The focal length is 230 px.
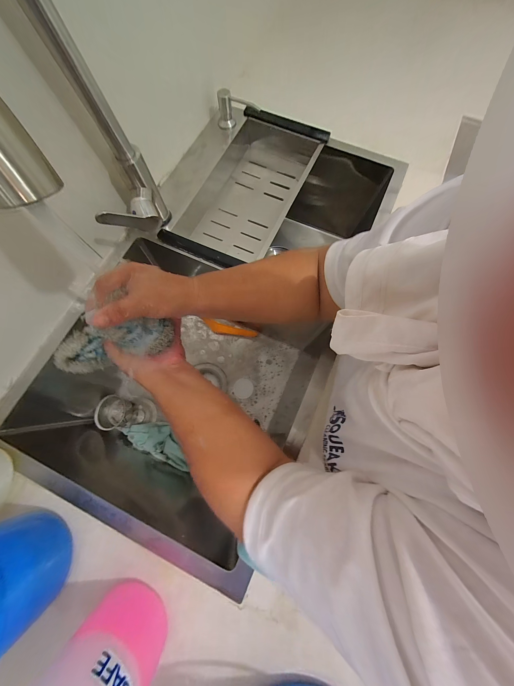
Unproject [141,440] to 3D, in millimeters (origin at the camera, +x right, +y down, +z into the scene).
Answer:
(-257, 216, 506)

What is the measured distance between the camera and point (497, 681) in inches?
3.29

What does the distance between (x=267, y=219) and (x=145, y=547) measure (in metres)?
0.610

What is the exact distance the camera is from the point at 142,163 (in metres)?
0.349

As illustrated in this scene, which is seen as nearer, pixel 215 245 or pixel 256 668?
pixel 256 668

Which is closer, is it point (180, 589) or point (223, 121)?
point (180, 589)

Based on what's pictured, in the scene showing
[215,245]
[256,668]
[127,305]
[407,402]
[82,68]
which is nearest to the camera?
[407,402]

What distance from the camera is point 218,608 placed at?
0.287m

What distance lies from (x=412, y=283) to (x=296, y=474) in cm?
19.0

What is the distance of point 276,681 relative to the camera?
271 mm

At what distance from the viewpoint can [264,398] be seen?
55.5cm

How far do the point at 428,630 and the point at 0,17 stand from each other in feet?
1.798

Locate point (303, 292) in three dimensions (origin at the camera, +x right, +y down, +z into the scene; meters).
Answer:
(0.058, -0.064, 0.288)

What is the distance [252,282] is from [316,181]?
2.641ft

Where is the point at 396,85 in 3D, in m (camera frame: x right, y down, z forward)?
(0.356, -0.657, 0.581)

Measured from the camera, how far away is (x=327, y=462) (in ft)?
0.855

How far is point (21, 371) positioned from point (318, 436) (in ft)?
1.621

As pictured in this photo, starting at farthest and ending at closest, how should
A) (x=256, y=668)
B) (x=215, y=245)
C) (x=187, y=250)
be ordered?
(x=215, y=245) > (x=187, y=250) > (x=256, y=668)

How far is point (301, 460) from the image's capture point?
33.4cm

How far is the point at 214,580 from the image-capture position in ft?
0.977

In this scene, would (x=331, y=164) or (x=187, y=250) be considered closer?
(x=187, y=250)

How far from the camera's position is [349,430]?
238mm

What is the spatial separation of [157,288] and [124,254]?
278mm
